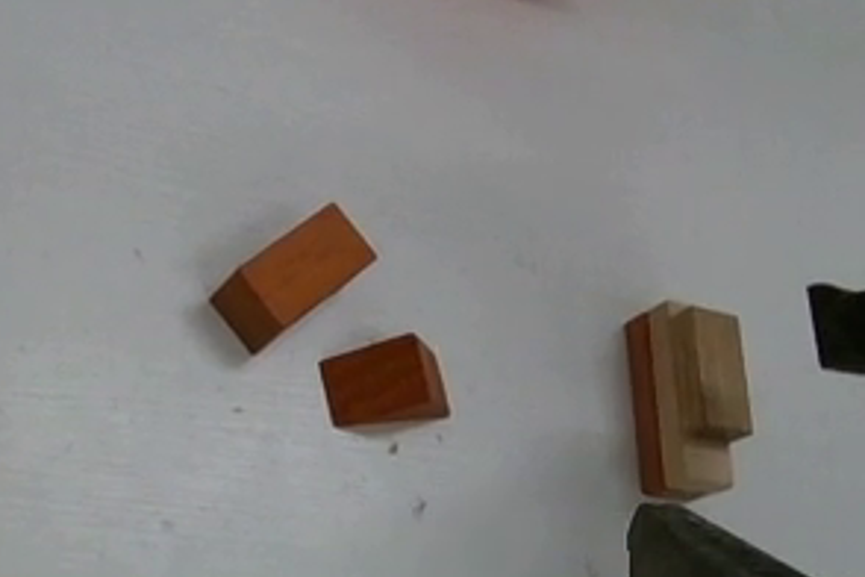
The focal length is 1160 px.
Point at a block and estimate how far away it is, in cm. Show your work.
Location: (322, 254)
Edge pixels: (228, 326), (354, 229)
Span in pixels = sqrt((354 - 228)^2 + (326 - 229)^2) = 159 px
Actual span ≈ 6.5 cm
Distance = focal length * actual span / span in pixels = 1160 * 6.5 / 159 = 47.4 cm
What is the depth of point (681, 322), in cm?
53.3
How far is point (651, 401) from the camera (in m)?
0.54
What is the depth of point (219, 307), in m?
0.46
